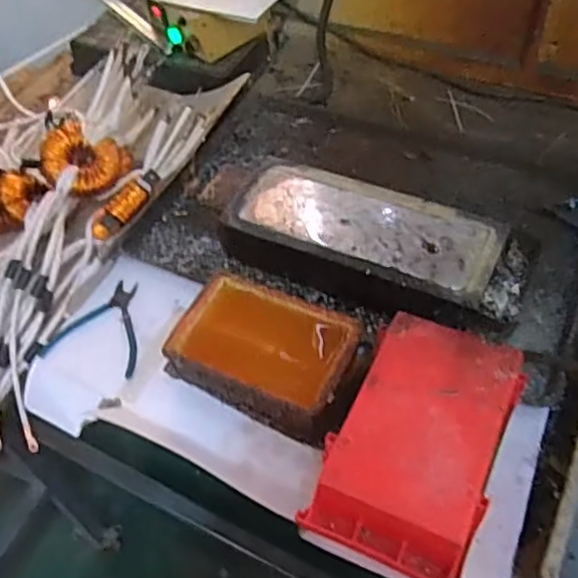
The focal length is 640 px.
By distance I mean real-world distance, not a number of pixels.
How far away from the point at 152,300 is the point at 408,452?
421 millimetres

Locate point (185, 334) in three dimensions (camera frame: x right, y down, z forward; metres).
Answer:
(-0.122, 0.053, 0.756)

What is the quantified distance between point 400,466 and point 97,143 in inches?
25.62

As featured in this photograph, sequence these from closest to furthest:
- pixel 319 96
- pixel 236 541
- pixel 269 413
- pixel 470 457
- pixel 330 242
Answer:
pixel 470 457, pixel 269 413, pixel 330 242, pixel 319 96, pixel 236 541

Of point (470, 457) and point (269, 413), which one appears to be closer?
point (470, 457)

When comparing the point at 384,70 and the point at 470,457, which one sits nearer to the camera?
the point at 470,457

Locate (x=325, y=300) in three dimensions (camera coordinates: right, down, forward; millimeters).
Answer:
(47, 15, 832)

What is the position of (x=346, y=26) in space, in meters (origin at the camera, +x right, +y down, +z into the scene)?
(0.107, -0.490, 1.189)

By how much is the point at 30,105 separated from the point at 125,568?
986 mm

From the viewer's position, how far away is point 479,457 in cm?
57.0

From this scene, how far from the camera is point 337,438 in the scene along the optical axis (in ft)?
1.95

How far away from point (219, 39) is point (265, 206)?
0.43 metres

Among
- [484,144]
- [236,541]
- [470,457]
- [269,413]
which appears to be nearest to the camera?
[470,457]

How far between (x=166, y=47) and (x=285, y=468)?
81.1 cm

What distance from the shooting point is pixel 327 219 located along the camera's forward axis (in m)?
0.81

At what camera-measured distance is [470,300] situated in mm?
715

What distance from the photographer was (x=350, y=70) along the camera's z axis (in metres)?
1.18

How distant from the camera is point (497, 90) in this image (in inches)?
43.71

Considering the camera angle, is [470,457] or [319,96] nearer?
[470,457]

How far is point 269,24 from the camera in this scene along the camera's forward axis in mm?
1199

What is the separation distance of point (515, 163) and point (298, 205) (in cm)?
36.3

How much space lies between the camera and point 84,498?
4.547 ft

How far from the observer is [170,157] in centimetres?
98.0
